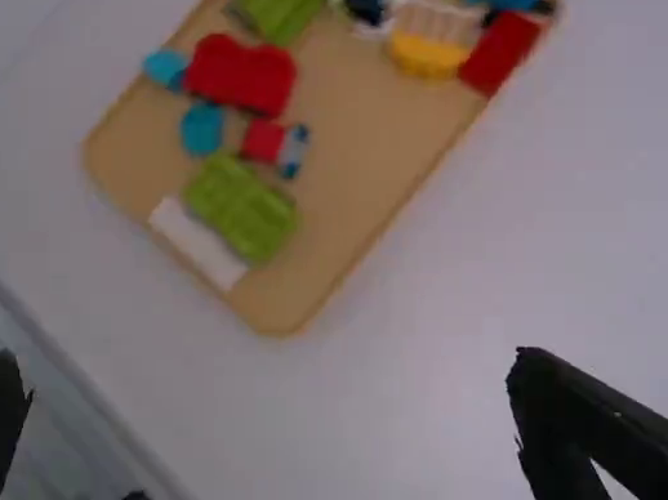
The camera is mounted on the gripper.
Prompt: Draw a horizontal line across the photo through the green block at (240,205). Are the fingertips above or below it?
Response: below

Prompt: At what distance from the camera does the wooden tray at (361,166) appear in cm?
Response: 42.4cm

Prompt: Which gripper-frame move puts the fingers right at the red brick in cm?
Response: 18.6cm to the right, 0.0cm up, 34.1cm forward

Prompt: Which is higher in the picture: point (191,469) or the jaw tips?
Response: the jaw tips

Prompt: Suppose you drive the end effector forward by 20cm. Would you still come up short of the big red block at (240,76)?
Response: yes

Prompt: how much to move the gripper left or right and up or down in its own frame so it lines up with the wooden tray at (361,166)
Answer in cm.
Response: 7.9cm to the right, 9.2cm down

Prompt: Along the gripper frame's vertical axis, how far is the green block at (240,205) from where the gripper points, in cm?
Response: 11.7cm down

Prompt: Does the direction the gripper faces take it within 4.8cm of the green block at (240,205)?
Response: no

